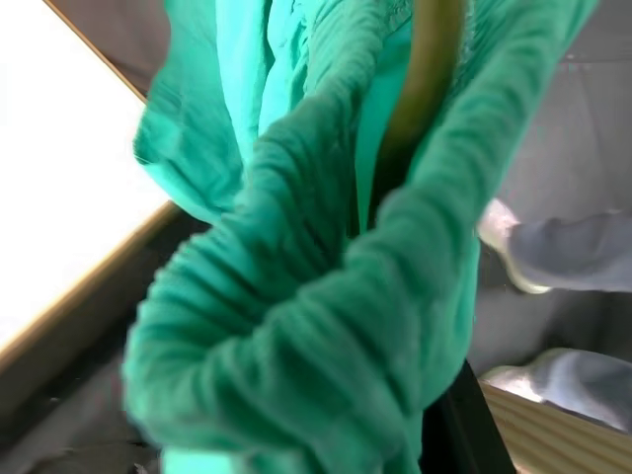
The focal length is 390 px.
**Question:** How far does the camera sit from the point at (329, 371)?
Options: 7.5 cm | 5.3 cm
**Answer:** 5.3 cm

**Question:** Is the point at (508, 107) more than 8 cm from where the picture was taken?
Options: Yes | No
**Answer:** No

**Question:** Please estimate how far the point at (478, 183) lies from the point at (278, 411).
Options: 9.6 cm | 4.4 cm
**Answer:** 4.4 cm

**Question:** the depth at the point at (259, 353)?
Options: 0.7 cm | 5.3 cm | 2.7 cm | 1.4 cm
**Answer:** 5.3 cm

